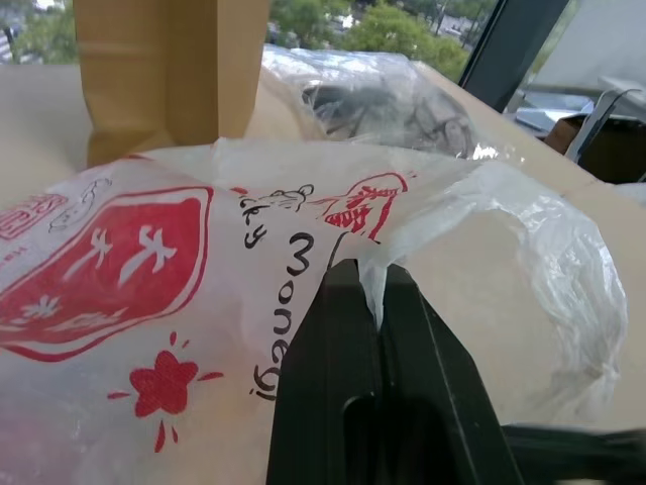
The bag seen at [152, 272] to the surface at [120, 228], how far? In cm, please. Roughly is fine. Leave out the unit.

3

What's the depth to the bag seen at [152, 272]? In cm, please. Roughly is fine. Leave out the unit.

14

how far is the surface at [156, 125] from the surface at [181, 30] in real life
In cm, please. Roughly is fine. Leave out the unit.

7

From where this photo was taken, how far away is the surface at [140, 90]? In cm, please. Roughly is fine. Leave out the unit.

26

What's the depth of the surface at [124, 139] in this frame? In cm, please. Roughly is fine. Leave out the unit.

29

